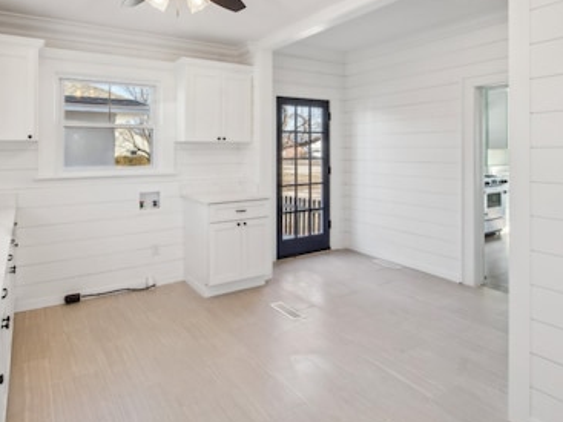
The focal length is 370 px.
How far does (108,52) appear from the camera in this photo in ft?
10.9

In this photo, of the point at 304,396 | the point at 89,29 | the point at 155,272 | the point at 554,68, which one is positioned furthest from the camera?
the point at 155,272

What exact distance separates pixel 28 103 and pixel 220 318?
244cm

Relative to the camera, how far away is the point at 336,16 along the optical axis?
3.02 m

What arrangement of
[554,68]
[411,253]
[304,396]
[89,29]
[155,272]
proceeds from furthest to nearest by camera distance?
1. [411,253]
2. [155,272]
3. [89,29]
4. [304,396]
5. [554,68]

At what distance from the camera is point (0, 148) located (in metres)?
2.86

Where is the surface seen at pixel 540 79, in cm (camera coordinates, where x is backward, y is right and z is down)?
(-194, 127, -68)

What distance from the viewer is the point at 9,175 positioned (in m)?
2.95

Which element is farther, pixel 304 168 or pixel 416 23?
pixel 304 168

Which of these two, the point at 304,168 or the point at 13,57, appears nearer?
the point at 13,57

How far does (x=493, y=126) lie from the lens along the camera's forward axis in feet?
20.9

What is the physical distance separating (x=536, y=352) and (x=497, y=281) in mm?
2548

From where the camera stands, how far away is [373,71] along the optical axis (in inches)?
193

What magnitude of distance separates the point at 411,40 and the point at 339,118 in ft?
4.51

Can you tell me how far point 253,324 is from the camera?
315cm

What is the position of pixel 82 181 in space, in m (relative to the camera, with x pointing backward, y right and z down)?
(-3.31, -1.96, -0.29)

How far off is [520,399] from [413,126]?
10.1ft

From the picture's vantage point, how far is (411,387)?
2498 mm

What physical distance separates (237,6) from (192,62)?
5.07 feet

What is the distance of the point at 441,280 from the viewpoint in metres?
4.41

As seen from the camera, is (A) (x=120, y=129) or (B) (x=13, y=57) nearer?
(B) (x=13, y=57)

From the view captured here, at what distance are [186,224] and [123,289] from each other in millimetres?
903

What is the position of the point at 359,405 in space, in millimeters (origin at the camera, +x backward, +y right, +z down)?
(-2296, 411, 1080)
